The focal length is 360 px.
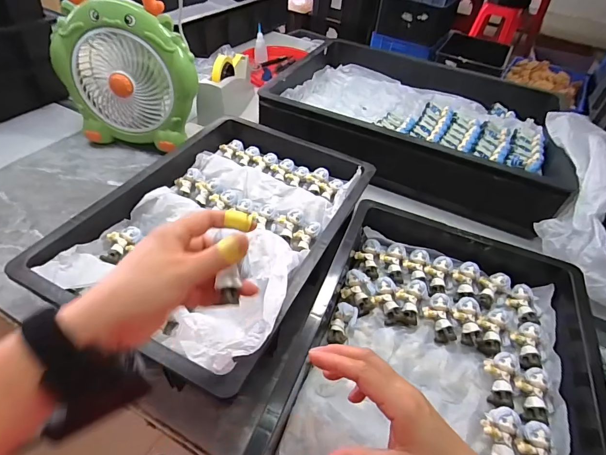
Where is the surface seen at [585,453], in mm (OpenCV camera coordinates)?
(276, 221, 361)

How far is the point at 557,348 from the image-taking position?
1.471 ft

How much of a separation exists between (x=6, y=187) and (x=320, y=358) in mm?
673

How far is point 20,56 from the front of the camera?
2.429 feet

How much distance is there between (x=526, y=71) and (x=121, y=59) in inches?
79.74

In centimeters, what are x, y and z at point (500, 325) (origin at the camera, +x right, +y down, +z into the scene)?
(25.3, 12.6, 47.2)

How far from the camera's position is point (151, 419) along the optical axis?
0.409m

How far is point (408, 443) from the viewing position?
25.8 cm

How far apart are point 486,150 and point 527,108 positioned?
0.254 meters

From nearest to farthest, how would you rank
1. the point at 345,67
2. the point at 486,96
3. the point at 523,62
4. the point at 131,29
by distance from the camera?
the point at 131,29 → the point at 486,96 → the point at 345,67 → the point at 523,62

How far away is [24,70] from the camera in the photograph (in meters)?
0.760

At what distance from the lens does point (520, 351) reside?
46.1cm

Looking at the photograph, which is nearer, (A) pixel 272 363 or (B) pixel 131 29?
(A) pixel 272 363

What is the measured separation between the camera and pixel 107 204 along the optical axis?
1.664 feet

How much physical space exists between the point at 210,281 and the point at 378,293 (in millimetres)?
281

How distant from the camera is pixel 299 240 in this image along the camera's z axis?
55.2 centimetres

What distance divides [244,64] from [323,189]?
0.460 meters

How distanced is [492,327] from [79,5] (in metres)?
0.810

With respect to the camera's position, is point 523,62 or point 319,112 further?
point 523,62

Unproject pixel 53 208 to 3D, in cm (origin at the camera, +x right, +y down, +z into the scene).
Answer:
(-42.7, -3.2, 61.4)

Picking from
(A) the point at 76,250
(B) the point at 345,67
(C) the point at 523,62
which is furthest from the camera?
(C) the point at 523,62

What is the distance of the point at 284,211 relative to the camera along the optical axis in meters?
0.593

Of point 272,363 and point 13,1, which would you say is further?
point 13,1
